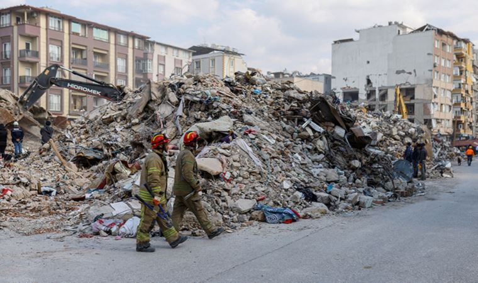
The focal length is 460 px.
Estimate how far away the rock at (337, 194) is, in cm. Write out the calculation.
Edges: (330, 191), (345, 195)
Real span ~ 37.7 cm
Span in the image = sqrt((345 - 330)**2 + (195 - 191)**2) = 16 px
Distance = focal length * real span / span in the image = 460 * 37.7 / 16 = 1083.9 cm
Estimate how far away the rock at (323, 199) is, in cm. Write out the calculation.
Edges: (315, 194), (331, 200)
Real span ~ 40.3 cm
Span in the image = sqrt((331 - 315)**2 + (200 - 194)**2) = 17 px
Distance = focal length * real span / span in the image = 460 * 40.3 / 17 = 1090.5 cm
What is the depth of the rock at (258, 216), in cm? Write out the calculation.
Edges: (249, 216), (264, 216)
Real span ~ 30.3 cm
Span in the image = 264 - 249 = 15 px
Distance = focal length * real span / span in the image = 460 * 30.3 / 15 = 929.2 cm
